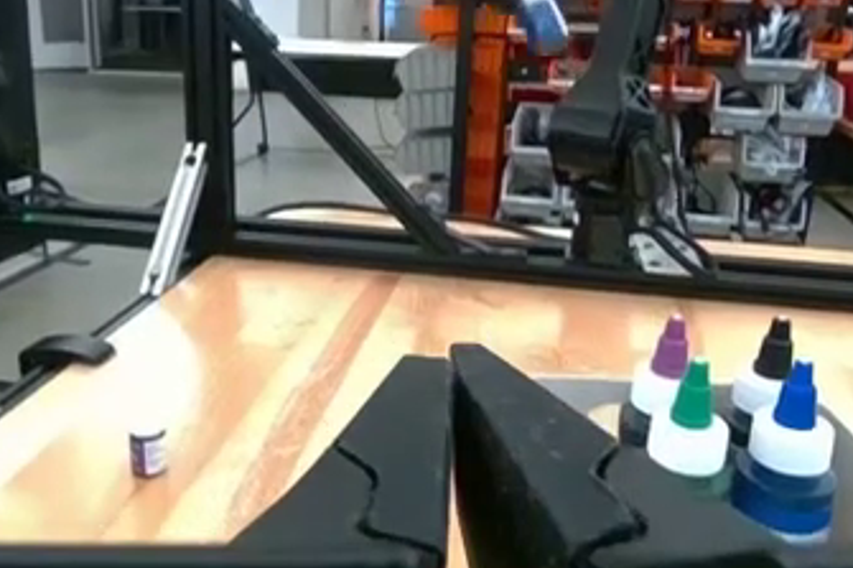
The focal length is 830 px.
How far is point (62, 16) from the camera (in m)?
4.65
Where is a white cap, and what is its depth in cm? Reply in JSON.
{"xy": [790, 449], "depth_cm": 29.3}
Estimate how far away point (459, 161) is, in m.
2.63
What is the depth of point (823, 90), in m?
2.06
